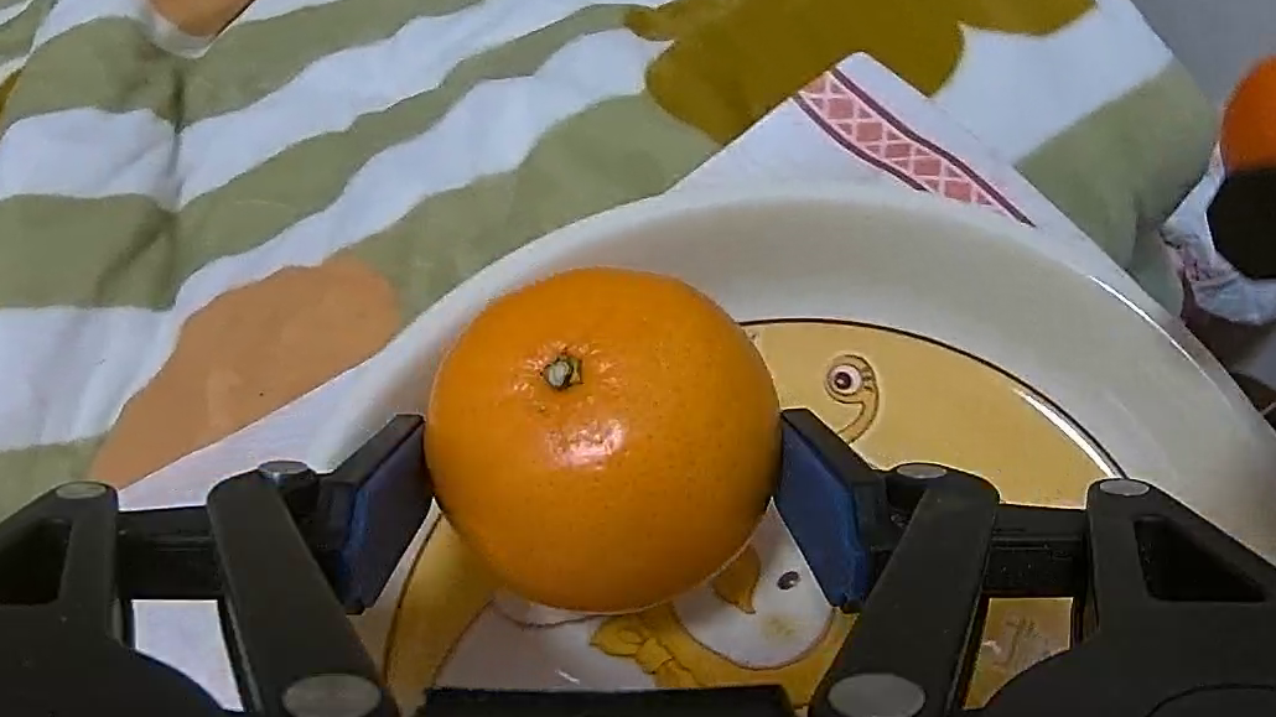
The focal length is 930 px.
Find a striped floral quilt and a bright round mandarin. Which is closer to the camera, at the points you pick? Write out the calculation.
Striped floral quilt: at (209, 55), depth ≈ 58.7 cm
Bright round mandarin: at (602, 435), depth ≈ 12.6 cm
Comparison: 12.6 < 58.7
Answer: bright round mandarin
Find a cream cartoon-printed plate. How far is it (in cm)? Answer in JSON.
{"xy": [953, 259], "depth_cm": 18.9}
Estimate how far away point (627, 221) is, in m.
0.193
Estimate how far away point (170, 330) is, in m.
0.445
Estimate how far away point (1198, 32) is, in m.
0.577
